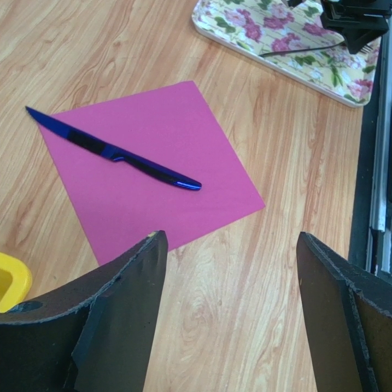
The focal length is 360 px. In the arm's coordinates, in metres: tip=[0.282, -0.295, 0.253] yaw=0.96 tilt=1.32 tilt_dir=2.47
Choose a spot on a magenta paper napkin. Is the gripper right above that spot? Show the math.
Magenta paper napkin: at (185, 137)
Going straight down, the gripper lands at: (175, 314)
Gap right in the image: about -0.005 m, after correcting for the viewing angle (in raw pixels, the point is right of the landing spot)
Gap up in the image: about 0.211 m
Image right, in the arm's axes = (cos(yaw), sin(yaw)) = (cos(0.96), sin(0.96)) = (0.574, 0.819)
Image up, in the arm's axes = (-sin(yaw), cos(yaw)) = (-0.819, 0.574)
Move = gap right * image right + gap up * image up = -0.005 * (0.574, 0.819) + 0.211 * (-0.819, 0.574) = (-0.176, 0.117) m
Target = tip + move = (0.282, -0.295) + (-0.176, 0.117) = (0.106, -0.178) m
Distance to move = sqrt((-0.176)^2 + 0.117^2) = 0.211 m
Lined up (within 0.02 m)? 0.211 >= 0.02, so no
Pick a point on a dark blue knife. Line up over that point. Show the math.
Dark blue knife: at (113, 151)
Going straight down, the gripper lands at: (175, 314)
Gap right in the image: about -0.086 m
Gap up in the image: about 0.173 m
Image right, in the arm's axes = (cos(yaw), sin(yaw)) = (cos(0.96), sin(0.96)) = (0.574, 0.819)
Image up, in the arm's axes = (-sin(yaw), cos(yaw)) = (-0.819, 0.574)
Move = gap right * image right + gap up * image up = -0.086 * (0.574, 0.819) + 0.173 * (-0.819, 0.574) = (-0.191, 0.029) m
Target = tip + move = (0.282, -0.295) + (-0.191, 0.029) = (0.091, -0.266) m
Distance to move = sqrt((-0.191)^2 + 0.029^2) = 0.193 m
Lined up already (within 0.02 m)? 0.193 >= 0.02, so no
